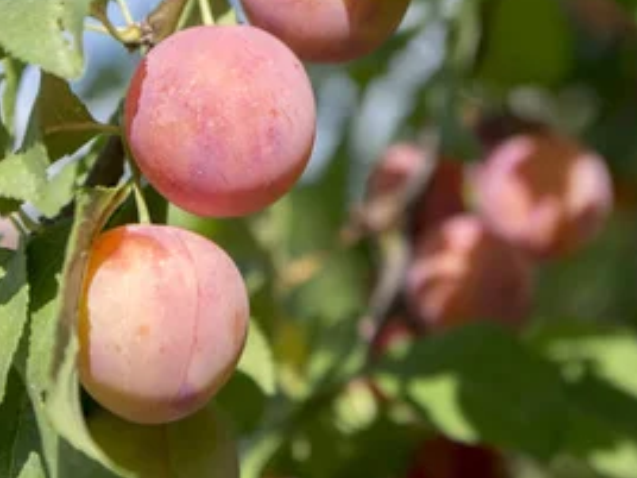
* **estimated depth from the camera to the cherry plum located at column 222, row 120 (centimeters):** 36
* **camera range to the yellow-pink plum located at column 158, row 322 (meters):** 0.35
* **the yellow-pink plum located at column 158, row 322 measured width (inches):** 1
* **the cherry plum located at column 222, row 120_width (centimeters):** 3
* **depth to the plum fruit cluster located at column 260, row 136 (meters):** 0.36
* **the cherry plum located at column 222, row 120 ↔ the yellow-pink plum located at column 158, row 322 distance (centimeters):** 3
